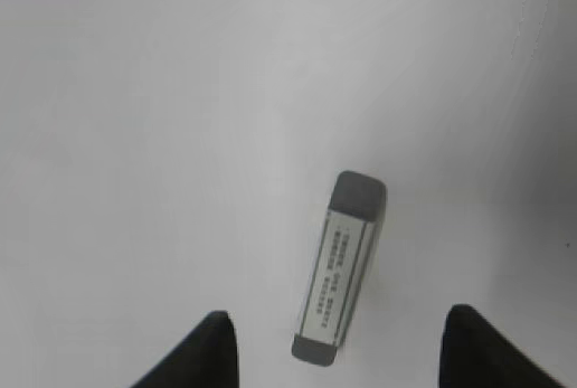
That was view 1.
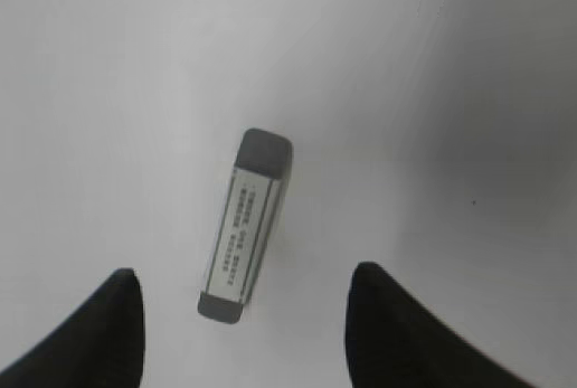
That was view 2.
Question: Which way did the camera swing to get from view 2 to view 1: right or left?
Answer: left

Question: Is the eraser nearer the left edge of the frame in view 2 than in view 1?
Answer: yes

